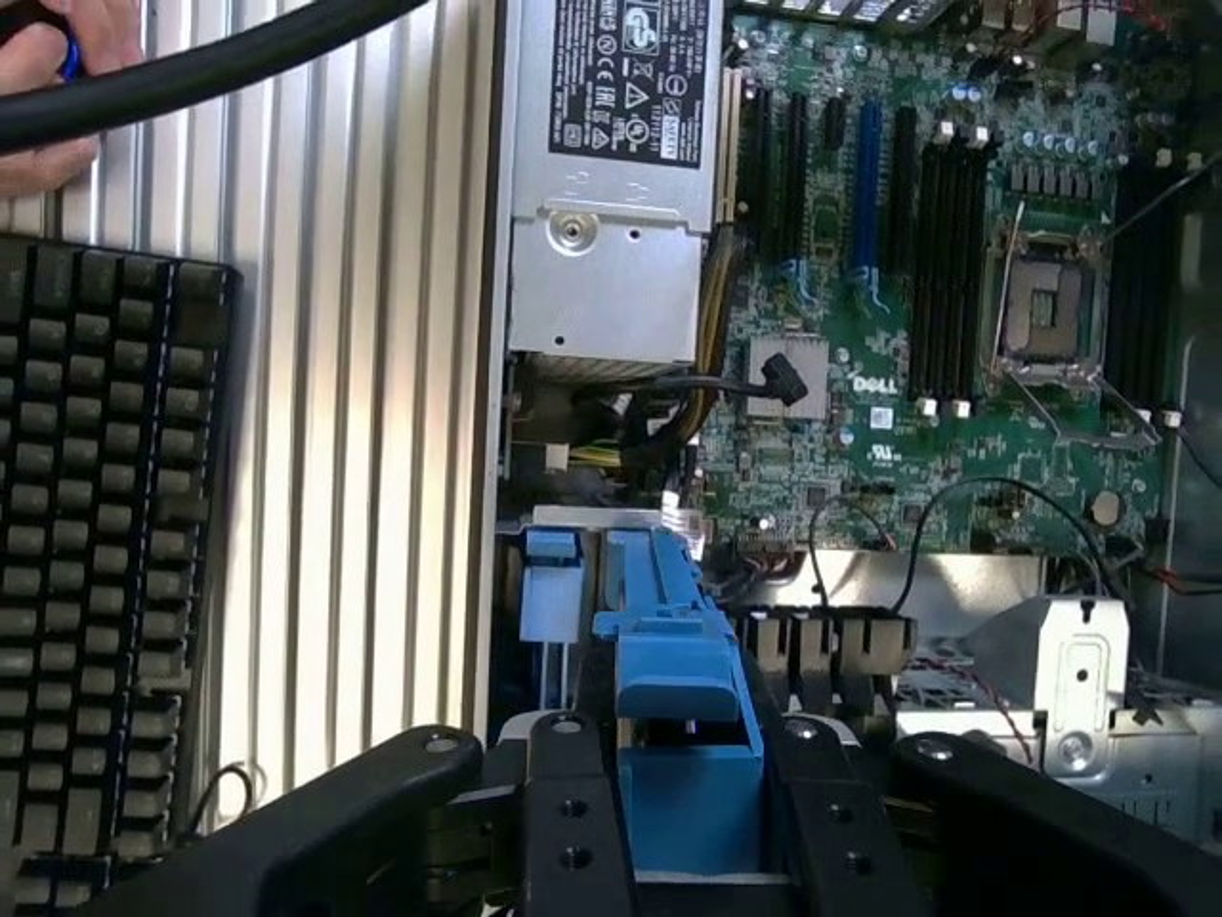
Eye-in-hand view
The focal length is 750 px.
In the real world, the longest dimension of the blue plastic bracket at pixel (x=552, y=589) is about 3.9cm.
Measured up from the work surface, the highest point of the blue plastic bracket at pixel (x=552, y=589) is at 16.4cm.
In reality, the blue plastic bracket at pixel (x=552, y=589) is 2.1cm wide.
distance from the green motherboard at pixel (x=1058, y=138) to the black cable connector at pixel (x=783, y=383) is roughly 25.2cm
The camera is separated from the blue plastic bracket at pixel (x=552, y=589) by 26.1cm.
